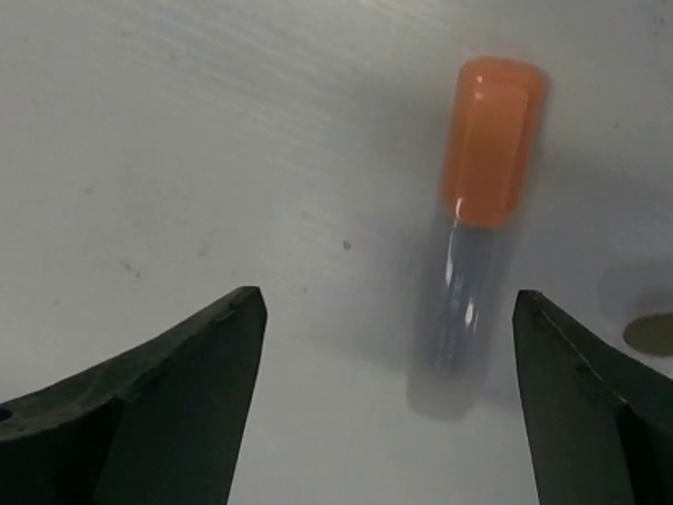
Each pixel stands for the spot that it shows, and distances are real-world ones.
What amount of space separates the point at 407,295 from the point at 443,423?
0.05 m

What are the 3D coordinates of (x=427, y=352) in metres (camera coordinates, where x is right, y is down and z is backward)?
(0.031, 0.034, -0.219)

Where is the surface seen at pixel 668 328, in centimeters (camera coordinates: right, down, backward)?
(10.1, 2.3, -18.8)

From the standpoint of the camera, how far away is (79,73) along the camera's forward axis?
20.7 centimetres

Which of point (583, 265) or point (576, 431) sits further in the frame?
point (583, 265)

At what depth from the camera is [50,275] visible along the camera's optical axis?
0.24 m

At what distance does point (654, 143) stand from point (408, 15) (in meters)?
0.08

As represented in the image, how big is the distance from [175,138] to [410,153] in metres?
0.07

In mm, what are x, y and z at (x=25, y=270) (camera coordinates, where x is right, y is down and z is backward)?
(-109, 6, -242)

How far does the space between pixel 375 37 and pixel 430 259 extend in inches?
2.78

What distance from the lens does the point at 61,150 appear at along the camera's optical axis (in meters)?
0.22

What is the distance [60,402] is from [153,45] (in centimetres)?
13.8

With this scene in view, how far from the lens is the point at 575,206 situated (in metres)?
0.19

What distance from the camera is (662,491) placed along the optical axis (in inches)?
2.30

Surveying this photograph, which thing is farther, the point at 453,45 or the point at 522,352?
the point at 453,45

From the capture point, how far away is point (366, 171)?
0.653ft

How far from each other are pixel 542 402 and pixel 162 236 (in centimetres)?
15.0

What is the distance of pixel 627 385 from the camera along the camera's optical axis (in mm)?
86

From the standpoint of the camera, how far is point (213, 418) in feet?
0.39

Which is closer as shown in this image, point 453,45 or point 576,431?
point 576,431

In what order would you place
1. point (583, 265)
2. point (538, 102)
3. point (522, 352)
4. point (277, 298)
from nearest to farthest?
point (522, 352) < point (538, 102) < point (583, 265) < point (277, 298)

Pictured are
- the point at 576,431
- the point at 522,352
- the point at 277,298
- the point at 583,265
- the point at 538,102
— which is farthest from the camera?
the point at 277,298

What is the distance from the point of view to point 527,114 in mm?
169
